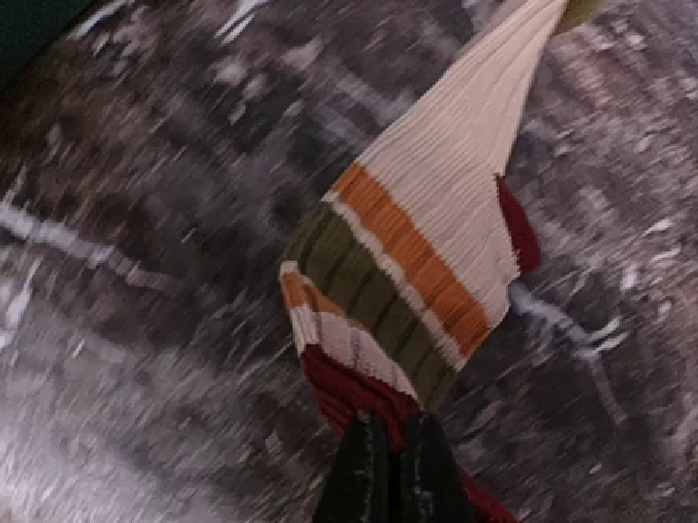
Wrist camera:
Operator: how far away is pixel <204, 219> from the camera in this shot
Robot: 20.4 cm
Operator: how far away is pixel <675, 134> from the camera in this shot
Robot: 27.6 cm
Operator: how far away is pixel <266, 424> from the camera in this shot
Robot: 19.4 cm
Operator: how far away is pixel <111, 455> from the camera in this shot
Robot: 17.8 cm
